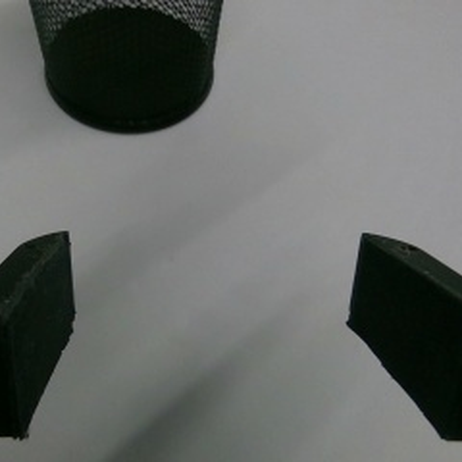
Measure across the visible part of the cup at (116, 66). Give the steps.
Real size ~ 7.5 cm
Edge pixels: (45, 66), (212, 66)
Apparent size = 212 - 45 = 167 px
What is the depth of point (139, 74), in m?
0.172
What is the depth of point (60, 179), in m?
0.183
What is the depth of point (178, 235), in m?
0.174
